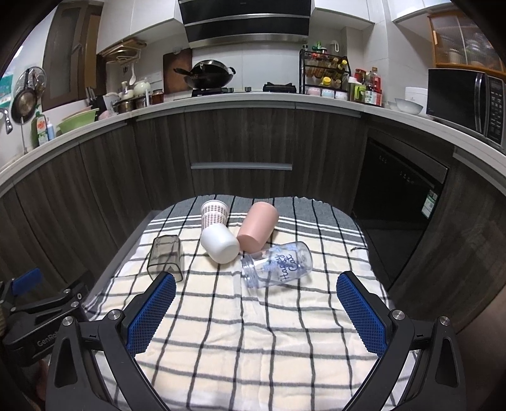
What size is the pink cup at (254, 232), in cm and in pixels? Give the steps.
Actual size ~ 12.4 cm
Endpoints: (245, 251), (269, 203)
Size in pixels = sqrt((269 - 245)**2 + (251 - 203)**2) = 54 px
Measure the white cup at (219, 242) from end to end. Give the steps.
Actual size ~ 8.5 cm
Endpoints: (208, 226), (232, 260)
Size in pixels = sqrt((232 - 208)**2 + (260 - 226)**2) = 42 px
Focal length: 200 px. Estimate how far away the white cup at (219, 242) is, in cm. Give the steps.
Depth = focal length * actual size / size in pixels = 200 * 8.5 / 42 = 40.5 cm
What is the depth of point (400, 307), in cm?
52.4
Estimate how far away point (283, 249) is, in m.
0.34
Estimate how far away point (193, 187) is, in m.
1.18
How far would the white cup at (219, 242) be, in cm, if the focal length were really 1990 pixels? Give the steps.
Depth = focal length * actual size / size in pixels = 1990 * 8.5 / 42 = 402.7 cm
